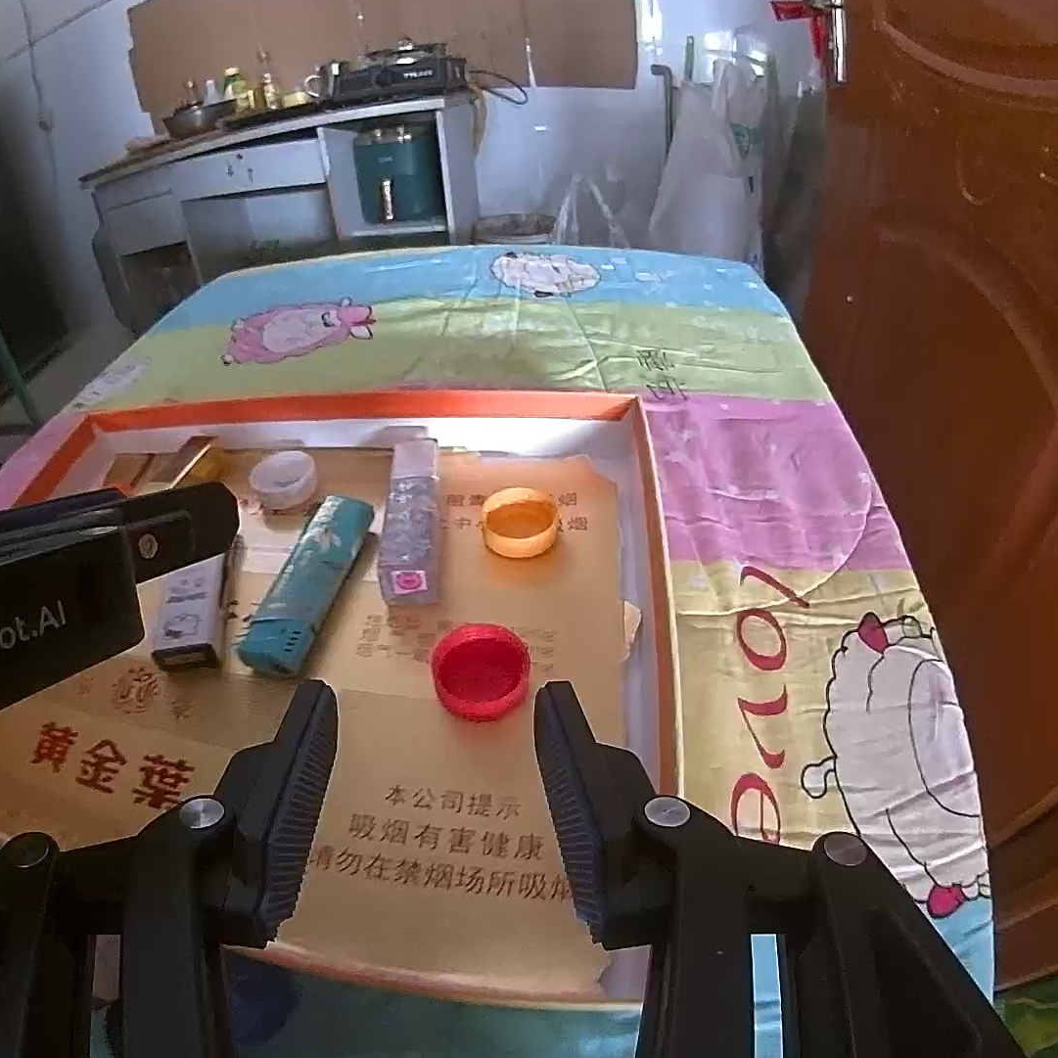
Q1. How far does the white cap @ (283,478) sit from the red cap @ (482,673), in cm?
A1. Somewhere around 13.7 cm.

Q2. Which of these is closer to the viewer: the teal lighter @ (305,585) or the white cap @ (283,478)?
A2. Should be the teal lighter.

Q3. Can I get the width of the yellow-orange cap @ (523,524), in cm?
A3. About 3.1 cm.

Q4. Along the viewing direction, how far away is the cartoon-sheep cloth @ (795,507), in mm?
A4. I'd say 237 mm.

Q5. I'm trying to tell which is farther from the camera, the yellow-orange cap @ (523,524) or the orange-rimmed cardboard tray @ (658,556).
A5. The yellow-orange cap, I'd say.

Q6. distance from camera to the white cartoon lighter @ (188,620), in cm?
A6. About 20.4 cm.

